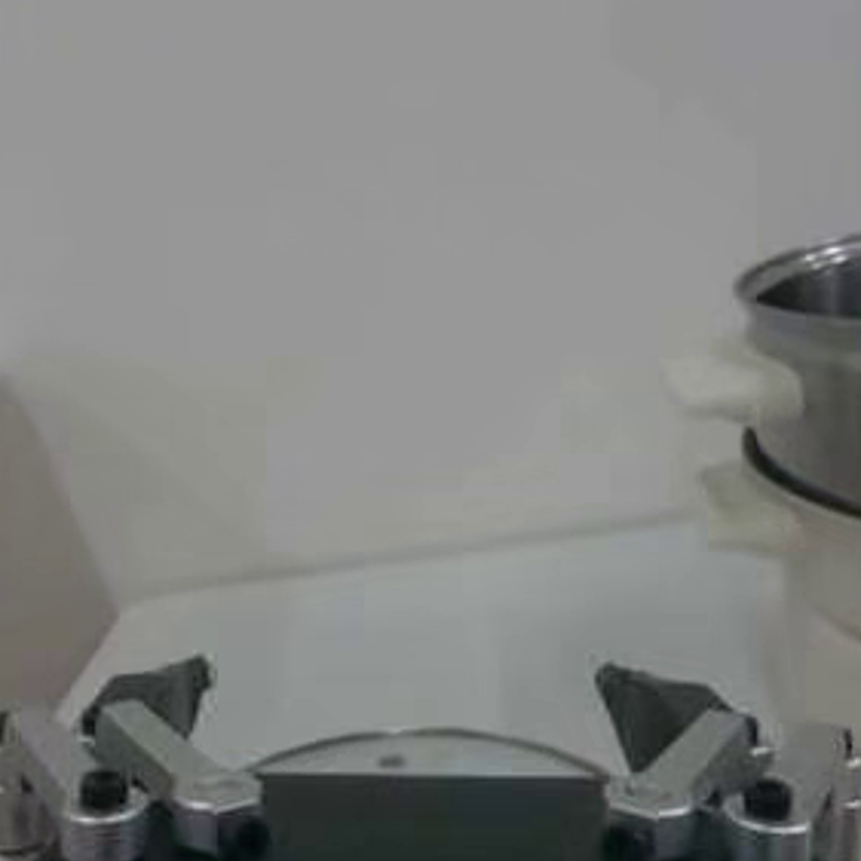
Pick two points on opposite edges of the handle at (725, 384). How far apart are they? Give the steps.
Actual size ≈ 5.1 cm
Opposite edges: (669, 384), (801, 384)
Apparent size = 801 - 669 = 132 px
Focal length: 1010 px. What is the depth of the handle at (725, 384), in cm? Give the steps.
Depth = focal length * actual size / apparent size = 1010 * 5.1 / 132 = 39.0 cm
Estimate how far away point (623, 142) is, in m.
0.693
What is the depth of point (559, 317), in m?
0.728
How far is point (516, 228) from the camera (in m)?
0.714
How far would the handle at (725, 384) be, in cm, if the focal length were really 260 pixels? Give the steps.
Depth = focal length * actual size / apparent size = 260 * 5.1 / 132 = 10.0 cm
